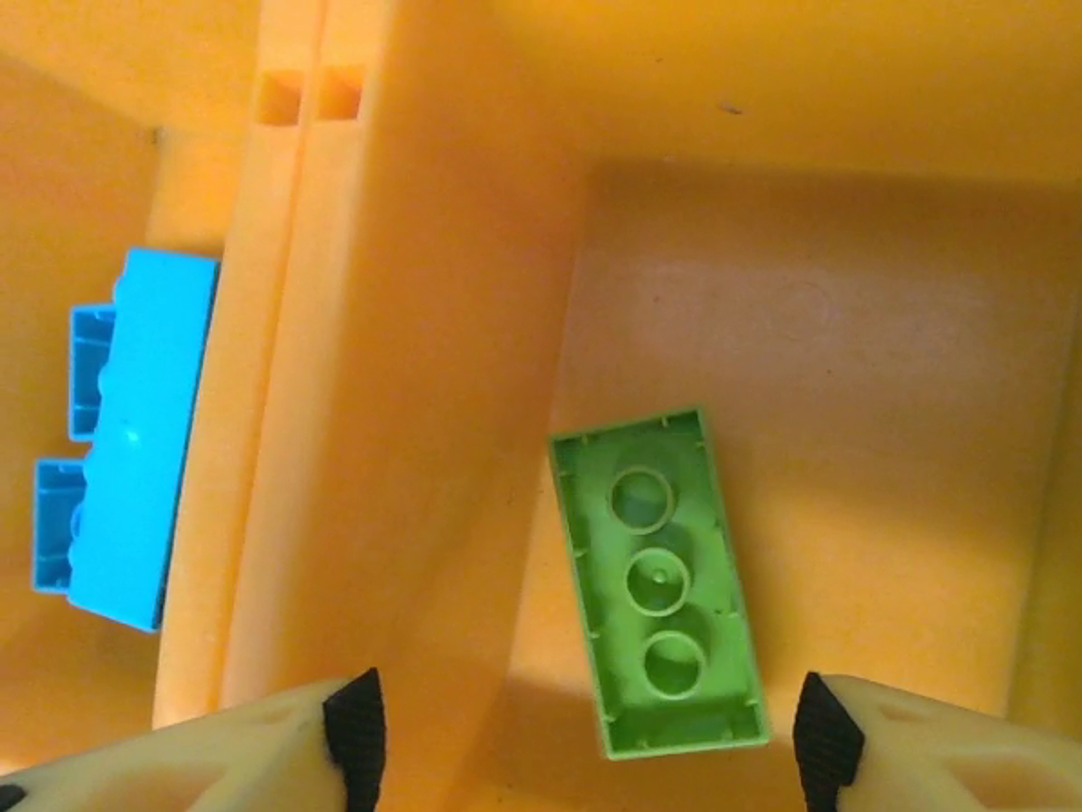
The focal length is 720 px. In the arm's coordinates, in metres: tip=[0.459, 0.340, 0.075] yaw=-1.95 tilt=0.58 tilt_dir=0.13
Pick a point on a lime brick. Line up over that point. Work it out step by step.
Lime brick: pixel (662, 597)
Where the gripper would land: (656, 635)
Gap right in the image ≈ 0.001 m
Gap up in the image ≈ 0.007 m
Image right, in the arm's axes = (cos(yaw), sin(yaw)) = (cos(-1.95), sin(-1.95)) = (-0.370, -0.929)
Image up, in the arm's axes = (-sin(yaw), cos(yaw)) = (0.929, -0.370)
Move = gap right · image right + gap up · image up = 0.001 · (-0.370, -0.929) + 0.007 · (0.929, -0.370) = (0.006, -0.004) m
New position = tip + move = (0.459, 0.340) + (0.006, -0.004) = (0.465, 0.336) m
Distance to move = √(0.006² + (-0.004)²) = 0.007 m
Lined up before the move (within 0.02 m)? 0.007 < 0.02, so yes
